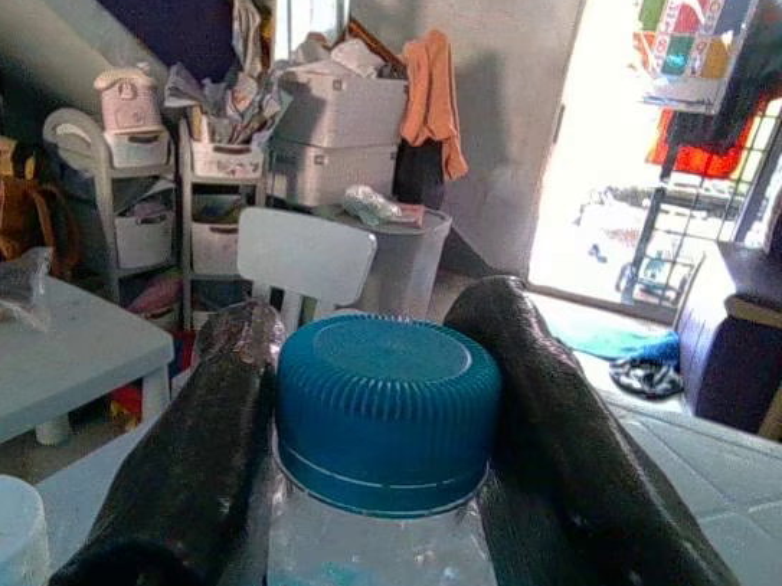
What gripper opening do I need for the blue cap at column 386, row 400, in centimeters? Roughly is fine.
3 centimeters
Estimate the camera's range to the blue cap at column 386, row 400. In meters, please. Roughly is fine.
0.07 meters
